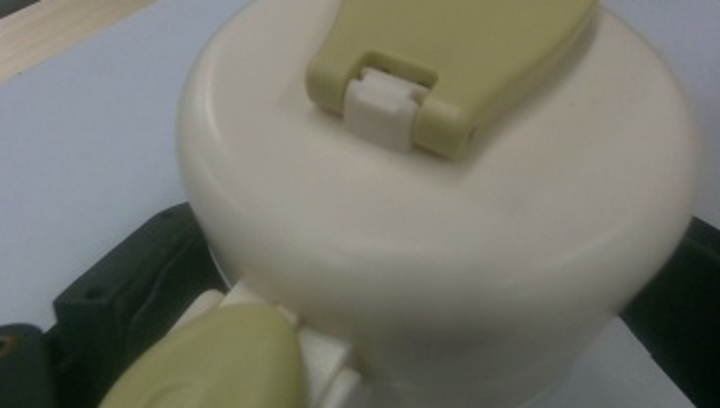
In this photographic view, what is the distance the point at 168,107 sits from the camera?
0.770 ft

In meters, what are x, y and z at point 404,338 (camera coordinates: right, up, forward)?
(0.004, -0.013, 0.046)

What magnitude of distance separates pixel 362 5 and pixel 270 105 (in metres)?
0.018

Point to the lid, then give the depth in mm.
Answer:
[440, 362], 49 mm

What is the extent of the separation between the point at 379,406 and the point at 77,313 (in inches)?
1.66

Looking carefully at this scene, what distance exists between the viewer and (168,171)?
209 millimetres

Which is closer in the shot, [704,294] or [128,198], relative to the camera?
[704,294]

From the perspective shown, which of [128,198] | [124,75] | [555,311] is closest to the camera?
[555,311]

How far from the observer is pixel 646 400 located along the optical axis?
0.488ft

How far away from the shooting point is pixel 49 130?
0.226 meters

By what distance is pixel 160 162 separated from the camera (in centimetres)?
21.3

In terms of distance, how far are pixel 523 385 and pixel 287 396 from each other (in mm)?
36

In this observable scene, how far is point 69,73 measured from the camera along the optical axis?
251 mm

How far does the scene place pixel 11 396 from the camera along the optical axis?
0.053 meters

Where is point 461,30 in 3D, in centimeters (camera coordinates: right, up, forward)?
(1.2, 2.1, 5.5)

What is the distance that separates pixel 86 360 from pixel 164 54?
23.5 centimetres

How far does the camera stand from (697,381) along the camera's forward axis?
7.2cm

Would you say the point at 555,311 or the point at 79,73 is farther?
the point at 79,73
